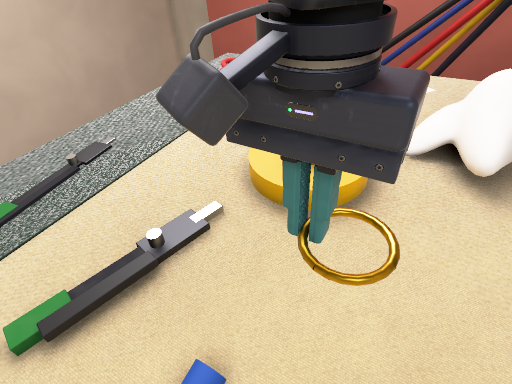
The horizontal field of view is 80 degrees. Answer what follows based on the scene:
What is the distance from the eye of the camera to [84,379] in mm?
353

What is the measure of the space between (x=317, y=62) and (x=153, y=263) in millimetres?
396

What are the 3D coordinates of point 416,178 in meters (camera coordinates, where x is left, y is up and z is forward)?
(-0.313, 0.026, 0.598)

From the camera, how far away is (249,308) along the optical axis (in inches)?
16.09

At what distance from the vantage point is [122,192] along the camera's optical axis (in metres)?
0.62

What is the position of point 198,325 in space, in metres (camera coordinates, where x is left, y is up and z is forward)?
(0.074, -0.172, 0.395)

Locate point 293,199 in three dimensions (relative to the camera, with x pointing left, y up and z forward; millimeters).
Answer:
(-28, -6, 229)

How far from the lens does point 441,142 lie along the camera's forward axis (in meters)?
0.62

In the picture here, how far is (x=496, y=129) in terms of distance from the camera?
1.734 ft

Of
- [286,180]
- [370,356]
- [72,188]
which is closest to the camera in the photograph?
[286,180]

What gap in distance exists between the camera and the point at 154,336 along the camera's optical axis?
38.7cm

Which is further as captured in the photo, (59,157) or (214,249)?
(59,157)

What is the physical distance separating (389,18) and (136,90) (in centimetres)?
272.2

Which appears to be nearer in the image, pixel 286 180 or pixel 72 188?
pixel 286 180

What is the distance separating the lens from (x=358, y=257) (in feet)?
1.51

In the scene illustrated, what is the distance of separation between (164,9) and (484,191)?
276.3cm

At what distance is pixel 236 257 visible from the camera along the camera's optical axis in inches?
18.73

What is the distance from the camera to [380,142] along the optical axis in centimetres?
15.5

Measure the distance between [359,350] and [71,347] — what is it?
353mm

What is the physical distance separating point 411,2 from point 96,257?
79.28 inches

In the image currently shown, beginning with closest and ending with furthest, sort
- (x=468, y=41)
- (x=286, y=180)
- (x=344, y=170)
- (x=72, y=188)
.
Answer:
1. (x=344, y=170)
2. (x=286, y=180)
3. (x=72, y=188)
4. (x=468, y=41)

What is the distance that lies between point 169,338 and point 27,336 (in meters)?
0.17

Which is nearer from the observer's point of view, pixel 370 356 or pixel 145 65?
pixel 370 356
